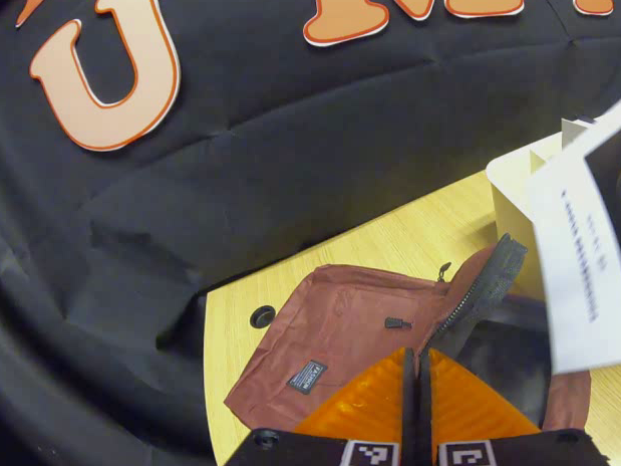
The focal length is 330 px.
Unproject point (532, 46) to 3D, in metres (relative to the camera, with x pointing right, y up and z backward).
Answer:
(0.367, 0.394, -0.382)

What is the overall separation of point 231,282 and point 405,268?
0.392 m

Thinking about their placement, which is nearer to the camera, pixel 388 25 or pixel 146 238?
pixel 388 25

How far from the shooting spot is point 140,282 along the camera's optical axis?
0.612 m

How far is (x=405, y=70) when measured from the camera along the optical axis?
1.366 feet

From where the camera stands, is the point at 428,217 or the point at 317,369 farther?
the point at 428,217

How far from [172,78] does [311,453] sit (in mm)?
475

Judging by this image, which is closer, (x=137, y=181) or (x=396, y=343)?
(x=396, y=343)

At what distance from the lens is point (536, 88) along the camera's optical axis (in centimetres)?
45.2

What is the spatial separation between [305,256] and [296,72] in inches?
15.89

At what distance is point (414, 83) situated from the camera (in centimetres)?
43.3

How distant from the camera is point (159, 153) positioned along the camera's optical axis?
1.494 feet

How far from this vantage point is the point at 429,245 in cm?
54.5

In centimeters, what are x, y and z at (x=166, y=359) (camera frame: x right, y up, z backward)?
(-31.2, -27.8, -56.0)

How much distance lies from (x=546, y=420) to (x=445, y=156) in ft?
1.716

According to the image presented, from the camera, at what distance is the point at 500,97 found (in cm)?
46.3

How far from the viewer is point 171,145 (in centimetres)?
44.9

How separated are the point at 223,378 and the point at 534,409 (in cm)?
49.5

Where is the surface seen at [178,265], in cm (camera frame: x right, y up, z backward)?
(-28.6, -7.6, -64.0)

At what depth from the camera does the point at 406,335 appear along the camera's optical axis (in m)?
0.355

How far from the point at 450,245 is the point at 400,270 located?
0.104 meters
